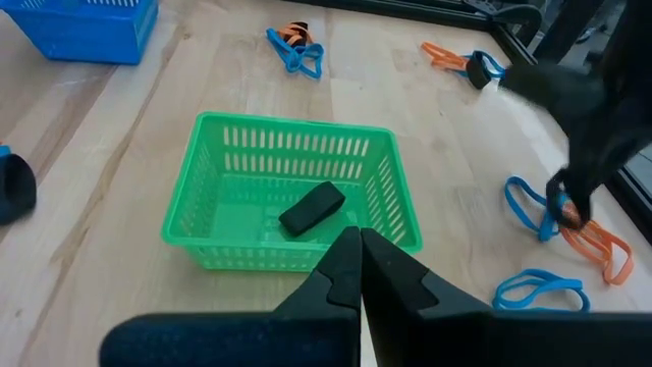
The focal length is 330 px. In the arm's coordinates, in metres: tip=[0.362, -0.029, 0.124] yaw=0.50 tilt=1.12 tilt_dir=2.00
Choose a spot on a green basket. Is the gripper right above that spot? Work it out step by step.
Green basket: pixel (259, 158)
Going straight down, the gripper lands at: (315, 357)
Offset right in the picture ≈ -0.054 m
Offset up in the picture ≈ 0.140 m
Picture right, in the arm's axes = (cos(yaw), sin(yaw)) = (cos(0.50), sin(0.50)) = (0.878, 0.479)
Picture up, in the arm's axes = (-sin(yaw), cos(yaw)) = (-0.479, 0.878)
Move = offset right × picture right + offset up × picture up = -0.054 × (0.878, 0.479) + 0.140 × (-0.479, 0.878) = (-0.114, 0.097) m
Target = tip + move = (0.362, -0.029) + (-0.114, 0.097) = (0.248, 0.068) m
Length of the move = √((-0.114)² + 0.097²) = 0.150 m
Lined up (within 0.02 m)? 0.150 ≥ 0.02, so no
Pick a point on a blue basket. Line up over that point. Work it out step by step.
Blue basket: pixel (96, 31)
Going straight down, the gripper lands at: (315, 357)
Offset right in the picture ≈ -0.230 m
Offset up in the picture ≈ 0.263 m
Picture right, in the arm's axes = (cos(yaw), sin(yaw)) = (cos(0.50), sin(0.50)) = (0.878, 0.479)
Picture up, in the arm's axes = (-sin(yaw), cos(yaw)) = (-0.479, 0.878)
Move = offset right × picture right + offset up × picture up = -0.230 × (0.878, 0.479) + 0.263 × (-0.479, 0.878) = (-0.328, 0.121) m
Target = tip + move = (0.362, -0.029) + (-0.328, 0.121) = (0.034, 0.092) m
Length of the move = √((-0.328)² + 0.121²) = 0.350 m
Lined up before moving (within 0.02 m)? 0.350 ≥ 0.02, so no
